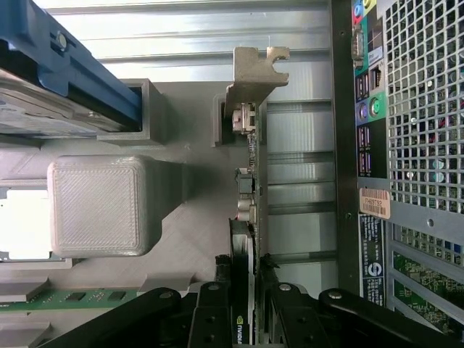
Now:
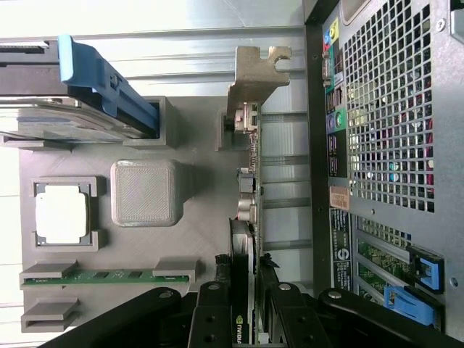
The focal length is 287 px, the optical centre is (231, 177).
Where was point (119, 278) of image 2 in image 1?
[97, 301]
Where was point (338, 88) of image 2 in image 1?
[375, 68]
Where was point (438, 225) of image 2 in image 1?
out of view
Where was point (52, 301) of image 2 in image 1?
[19, 329]
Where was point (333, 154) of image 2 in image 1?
[366, 149]
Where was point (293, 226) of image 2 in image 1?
[313, 235]
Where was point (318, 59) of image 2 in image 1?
[346, 36]
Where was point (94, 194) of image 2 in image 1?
hidden
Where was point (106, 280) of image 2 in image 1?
[81, 305]
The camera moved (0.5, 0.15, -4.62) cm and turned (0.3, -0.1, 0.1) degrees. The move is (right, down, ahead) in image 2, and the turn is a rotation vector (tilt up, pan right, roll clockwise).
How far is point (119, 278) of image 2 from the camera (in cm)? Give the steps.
Match in image 1: (97, 301)
Lens distortion: small
With the camera's turn undone = (97, 301) rotated by (-0.3, 0.1, -0.1) degrees = (98, 303)
Shift in y = 303 − 278 = 25 px
Pixels from centre = 303 − 177 = 126 px
Depth = (focal length × move down − pixels from centre × move ahead) ÷ shift = (287 × 0.15 − 126 × (-4.62)) ÷ 25 = (43.05 − (-582.12)) ÷ 25 = 625.17 ÷ 25 = 25.0 cm
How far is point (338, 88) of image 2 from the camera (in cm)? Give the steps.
Match in image 1: (375, 68)
Lens distortion: small
With the camera's turn undone = (375, 68) rotated by (-0.3, 0.1, -0.1) degrees = (375, 69)
Shift in x = 375 − 338 = 37 px
Pixels from centre = 375 − 231 = 144 px
Depth = (focal length × move right − pixels from centre × move ahead) ÷ shift = (287 × 0.5 − 144 × (-4.62)) ÷ 37 = (143.5 − (-665.28)) ÷ 37 = 808.78 ÷ 37 = 21.9 cm
